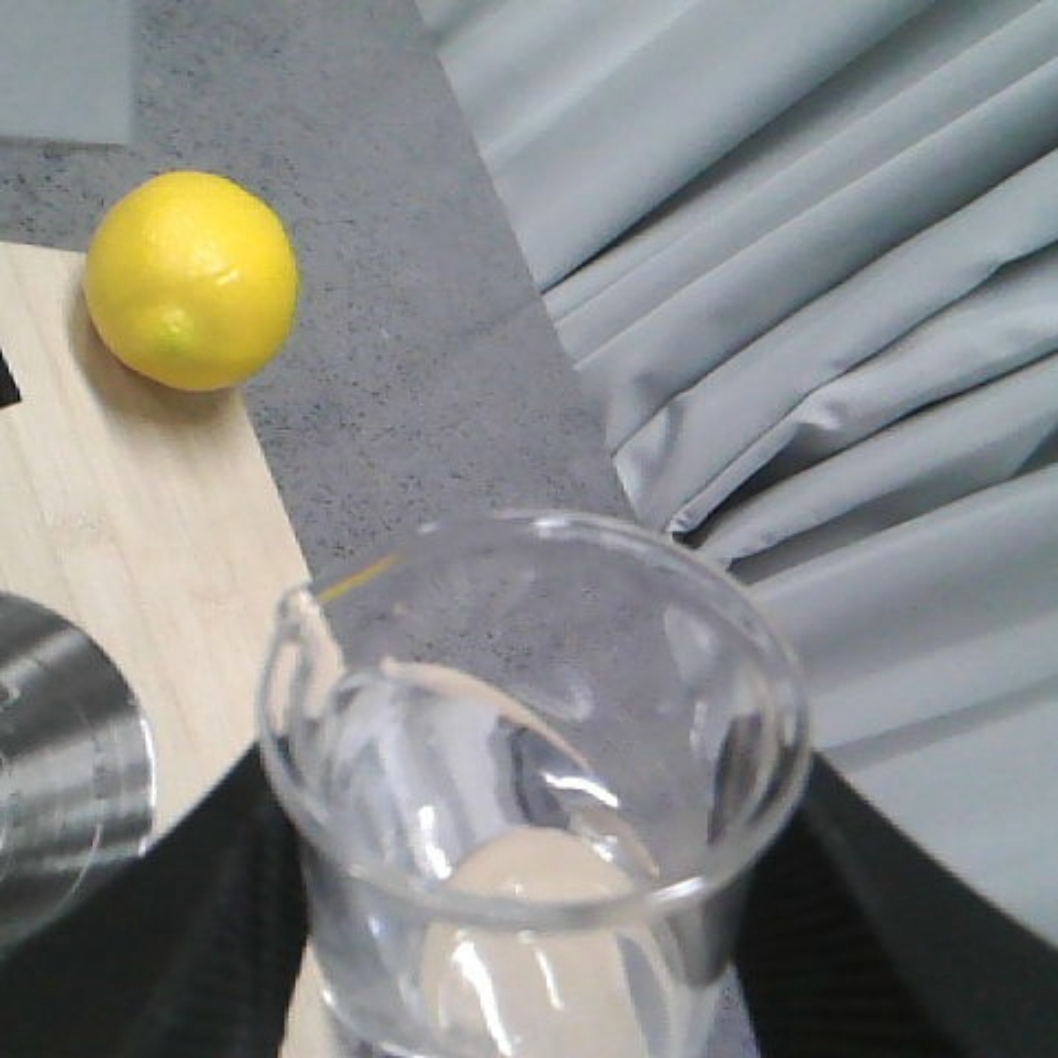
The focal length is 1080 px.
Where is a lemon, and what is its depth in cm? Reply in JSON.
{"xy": [188, 270], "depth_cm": 32.4}
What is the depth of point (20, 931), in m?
0.142
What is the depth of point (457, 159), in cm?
70.6
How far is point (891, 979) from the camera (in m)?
0.073
